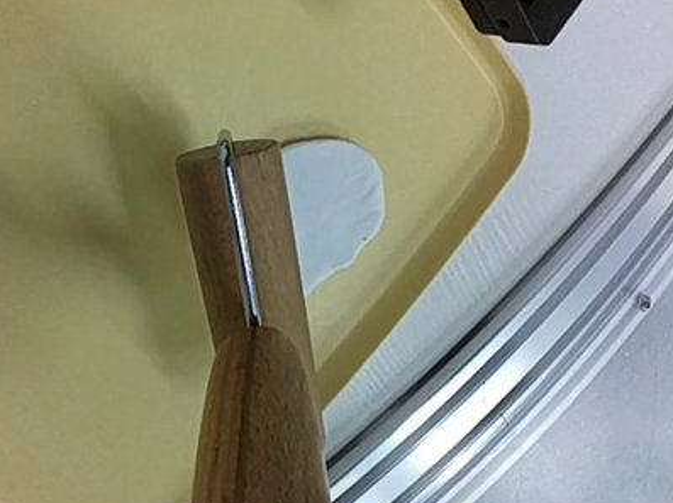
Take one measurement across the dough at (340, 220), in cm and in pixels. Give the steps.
True size: about 5.5 cm
Endpoints: (328, 138), (348, 266)
Apparent size = sqrt((348 - 328)^2 + (266 - 138)^2) = 130 px
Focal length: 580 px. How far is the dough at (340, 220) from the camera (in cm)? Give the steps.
Distance from the camera = focal length * true size / apparent size = 580 * 5.5 / 130 = 24.5 cm
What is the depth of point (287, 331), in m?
0.15
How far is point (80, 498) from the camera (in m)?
0.23
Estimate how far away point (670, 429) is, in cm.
37.5
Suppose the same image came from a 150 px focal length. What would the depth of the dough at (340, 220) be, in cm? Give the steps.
Distance from the camera = focal length * true size / apparent size = 150 * 5.5 / 130 = 6.3 cm
